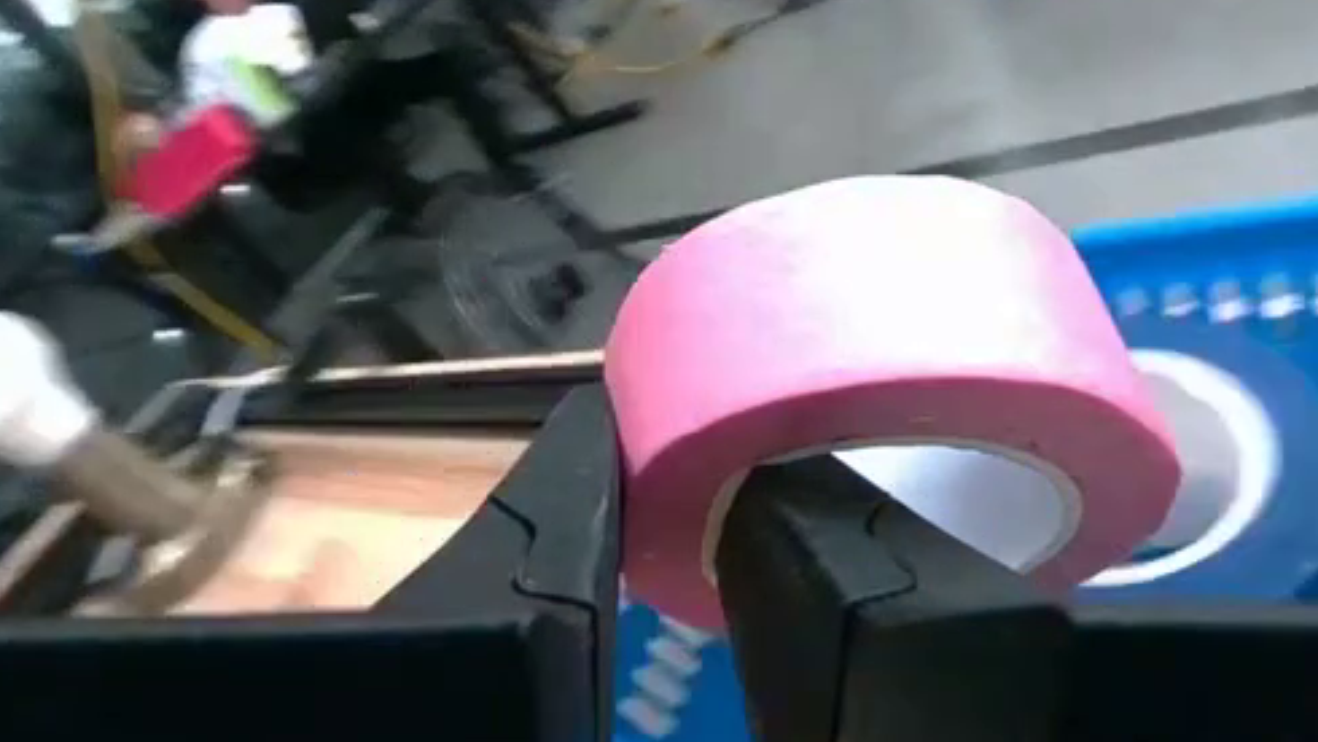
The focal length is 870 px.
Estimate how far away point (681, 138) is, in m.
2.74
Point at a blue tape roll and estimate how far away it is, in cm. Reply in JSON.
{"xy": [1246, 461], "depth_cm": 11.6}
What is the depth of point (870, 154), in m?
2.06
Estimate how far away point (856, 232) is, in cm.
8.7
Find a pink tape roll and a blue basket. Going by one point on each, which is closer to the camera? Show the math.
Pink tape roll: pixel (872, 369), depth ≈ 7.6 cm
Blue basket: pixel (1300, 243), depth ≈ 13.5 cm
Depths: 7.6 < 13.5
Answer: pink tape roll
